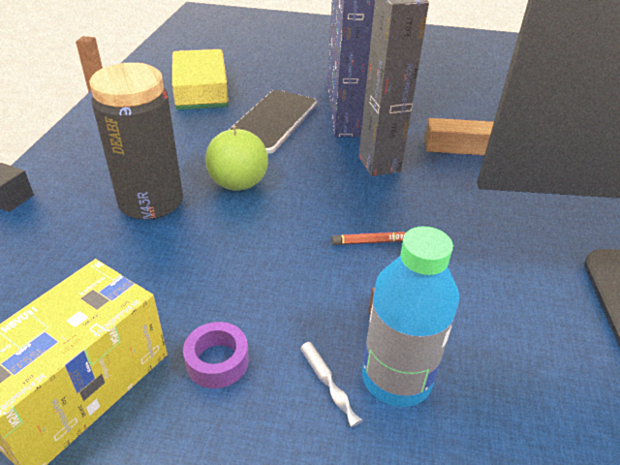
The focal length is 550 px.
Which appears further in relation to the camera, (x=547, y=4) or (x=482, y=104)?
(x=482, y=104)

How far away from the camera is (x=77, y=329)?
362mm

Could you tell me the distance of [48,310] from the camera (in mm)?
374

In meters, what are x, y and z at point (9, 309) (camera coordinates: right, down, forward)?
(-0.256, 0.066, 0.466)

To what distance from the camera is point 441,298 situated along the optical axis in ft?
1.12

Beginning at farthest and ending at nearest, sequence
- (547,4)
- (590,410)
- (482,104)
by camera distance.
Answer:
(482,104) > (590,410) > (547,4)

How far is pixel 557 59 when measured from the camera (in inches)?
12.87

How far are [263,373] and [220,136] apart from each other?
26.6 cm

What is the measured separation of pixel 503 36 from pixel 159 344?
839 mm

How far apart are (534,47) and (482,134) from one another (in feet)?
1.10

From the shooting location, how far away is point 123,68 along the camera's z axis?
1.641 ft

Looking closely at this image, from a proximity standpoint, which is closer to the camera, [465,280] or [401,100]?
[465,280]

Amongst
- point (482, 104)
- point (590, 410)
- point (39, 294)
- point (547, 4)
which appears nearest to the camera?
point (547, 4)

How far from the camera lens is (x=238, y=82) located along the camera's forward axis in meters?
0.80

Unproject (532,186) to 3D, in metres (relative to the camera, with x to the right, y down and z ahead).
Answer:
(0.158, -0.033, 0.387)

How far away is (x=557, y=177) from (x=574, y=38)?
100mm

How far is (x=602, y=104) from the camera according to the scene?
1.126 feet

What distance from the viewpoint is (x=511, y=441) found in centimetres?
38.8

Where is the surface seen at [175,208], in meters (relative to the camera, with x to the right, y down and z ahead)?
(-0.139, -0.025, 0.566)

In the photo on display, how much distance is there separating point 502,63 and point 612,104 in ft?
1.92

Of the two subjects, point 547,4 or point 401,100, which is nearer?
point 547,4

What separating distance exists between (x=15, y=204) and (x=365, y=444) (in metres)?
0.43

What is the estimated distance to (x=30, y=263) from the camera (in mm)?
508
